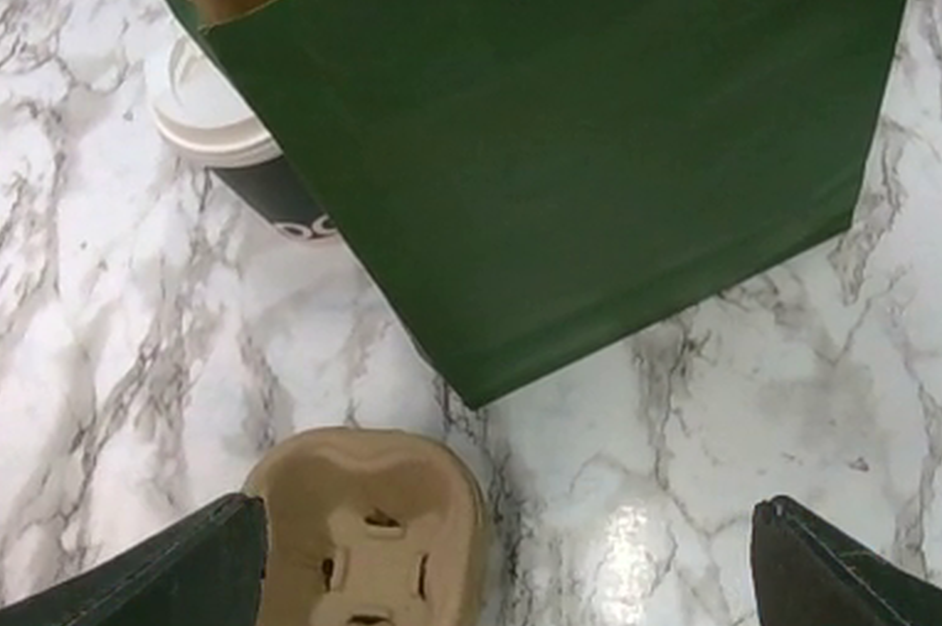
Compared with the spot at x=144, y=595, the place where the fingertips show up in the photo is higher.
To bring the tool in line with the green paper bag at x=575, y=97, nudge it right.
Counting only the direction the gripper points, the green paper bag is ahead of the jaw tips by 0.176 meters.
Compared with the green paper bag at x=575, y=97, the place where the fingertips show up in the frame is lower.
